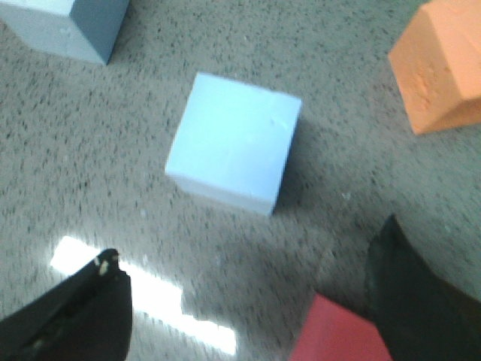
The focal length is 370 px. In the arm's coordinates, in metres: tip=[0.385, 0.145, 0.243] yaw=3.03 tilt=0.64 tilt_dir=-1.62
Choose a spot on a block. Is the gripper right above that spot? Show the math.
Block: pixel (229, 150)
Spot straight below the gripper: (255, 276)
Error right in the image ≈ -0.011 m
Error up in the image ≈ 0.065 m
Image right, in the arm's axes = (cos(yaw), sin(yaw)) = (cos(3.03), sin(3.03)) = (-0.994, 0.111)
Image up, in the arm's axes = (-sin(yaw), cos(yaw)) = (-0.111, -0.994)
Move = error right * image right + error up * image up = -0.011 * (-0.994, 0.111) + 0.065 * (-0.111, -0.994) = (0.004, -0.066) m
Goal = tip + move = (0.385, 0.145) + (0.004, -0.066) = (0.389, 0.079) m
Distance to move = sqrt(0.004^2 + (-0.066)^2) = 0.066 m
Lined up (within 0.02 m)? 0.066 >= 0.02, so no
